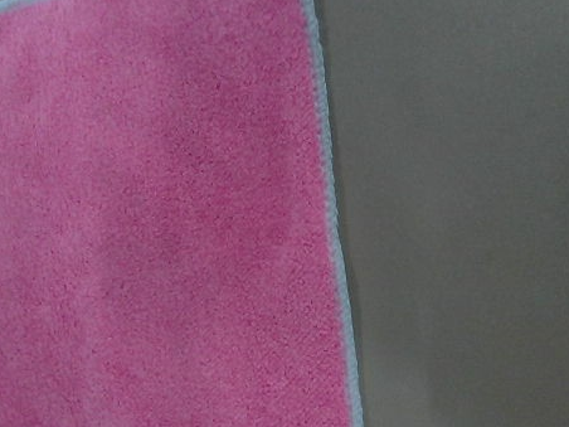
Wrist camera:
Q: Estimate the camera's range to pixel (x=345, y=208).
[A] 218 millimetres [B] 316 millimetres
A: A
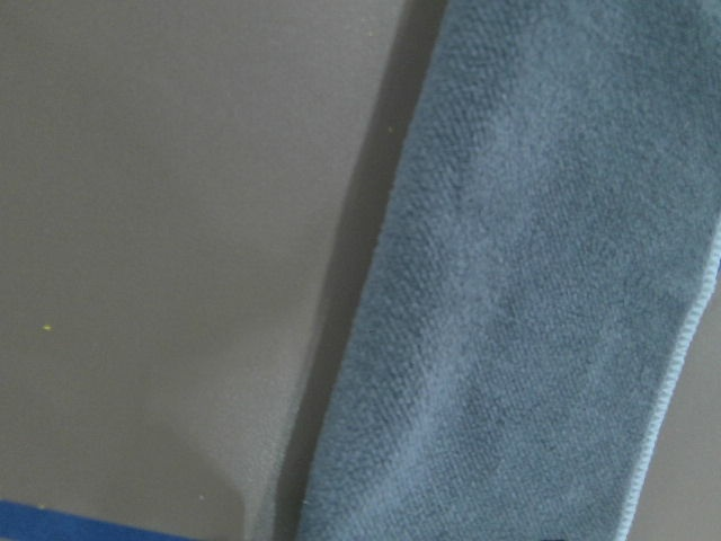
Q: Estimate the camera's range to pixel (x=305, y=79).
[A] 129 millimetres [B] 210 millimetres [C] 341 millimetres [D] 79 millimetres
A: A
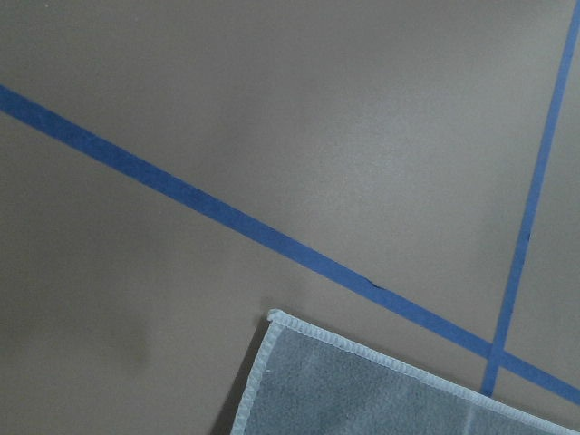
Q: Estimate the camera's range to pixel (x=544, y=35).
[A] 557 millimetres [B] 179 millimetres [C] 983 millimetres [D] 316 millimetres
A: D
